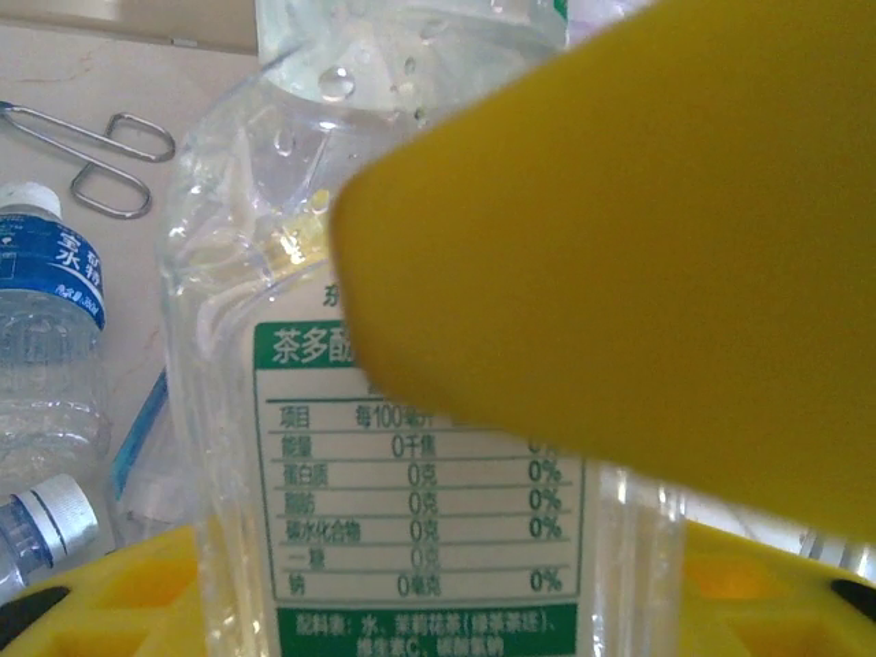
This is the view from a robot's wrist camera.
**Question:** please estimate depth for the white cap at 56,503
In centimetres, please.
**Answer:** About 21.0 centimetres.

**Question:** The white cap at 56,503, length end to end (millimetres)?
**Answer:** I'd say 30 millimetres.

